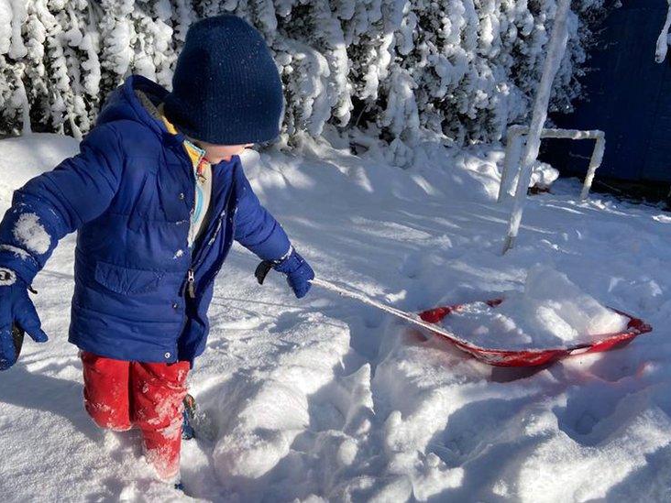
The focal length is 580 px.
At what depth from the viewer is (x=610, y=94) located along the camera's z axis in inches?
390

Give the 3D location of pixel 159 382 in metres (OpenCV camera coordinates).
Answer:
(-0.51, 0.38, 1.67)

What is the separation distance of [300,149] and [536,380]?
13.6 ft

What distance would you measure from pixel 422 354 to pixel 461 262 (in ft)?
4.84

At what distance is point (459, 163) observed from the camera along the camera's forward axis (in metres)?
7.49

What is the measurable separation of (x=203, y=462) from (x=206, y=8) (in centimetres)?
414

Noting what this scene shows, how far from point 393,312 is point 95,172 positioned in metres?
1.38

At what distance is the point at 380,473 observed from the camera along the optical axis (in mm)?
1771

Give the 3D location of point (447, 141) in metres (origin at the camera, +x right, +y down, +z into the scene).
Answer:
(1.50, -1.48, 7.92)

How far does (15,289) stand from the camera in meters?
1.16

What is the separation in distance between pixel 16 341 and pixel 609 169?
10262 mm

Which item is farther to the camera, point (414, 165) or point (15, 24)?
point (414, 165)

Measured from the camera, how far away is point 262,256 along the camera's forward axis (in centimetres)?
200

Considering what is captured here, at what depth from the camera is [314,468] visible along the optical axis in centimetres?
180

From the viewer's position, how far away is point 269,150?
579 centimetres

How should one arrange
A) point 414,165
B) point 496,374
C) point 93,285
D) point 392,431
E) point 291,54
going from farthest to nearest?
point 414,165
point 291,54
point 496,374
point 392,431
point 93,285

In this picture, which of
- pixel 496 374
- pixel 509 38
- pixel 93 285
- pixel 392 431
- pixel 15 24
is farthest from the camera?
pixel 509 38

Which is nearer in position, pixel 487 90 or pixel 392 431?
pixel 392 431

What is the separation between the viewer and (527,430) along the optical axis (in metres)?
1.99

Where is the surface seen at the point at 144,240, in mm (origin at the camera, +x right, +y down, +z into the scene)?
(-495, -28, 1471)

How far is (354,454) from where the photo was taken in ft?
6.02

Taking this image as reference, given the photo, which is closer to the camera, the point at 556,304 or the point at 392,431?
the point at 392,431

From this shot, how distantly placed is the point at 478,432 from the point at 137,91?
1.60 metres
